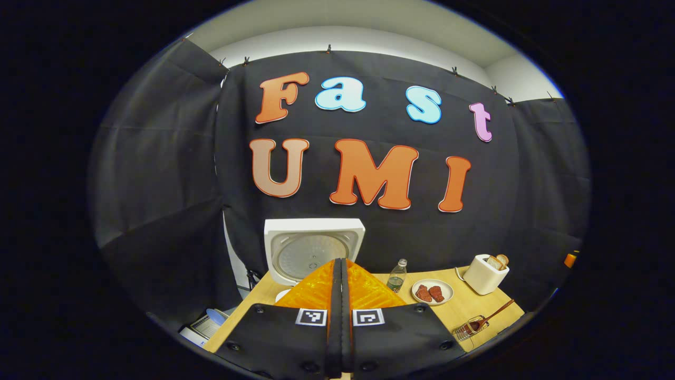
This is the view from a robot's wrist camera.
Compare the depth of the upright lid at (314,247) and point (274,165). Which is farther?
point (274,165)
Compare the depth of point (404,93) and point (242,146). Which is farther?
point (242,146)
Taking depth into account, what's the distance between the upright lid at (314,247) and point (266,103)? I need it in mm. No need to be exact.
796
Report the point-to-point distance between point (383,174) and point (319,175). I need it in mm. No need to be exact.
272
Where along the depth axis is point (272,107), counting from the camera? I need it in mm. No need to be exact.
701
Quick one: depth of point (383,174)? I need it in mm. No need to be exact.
691
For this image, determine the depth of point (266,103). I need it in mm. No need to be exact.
699
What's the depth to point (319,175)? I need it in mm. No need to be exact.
726
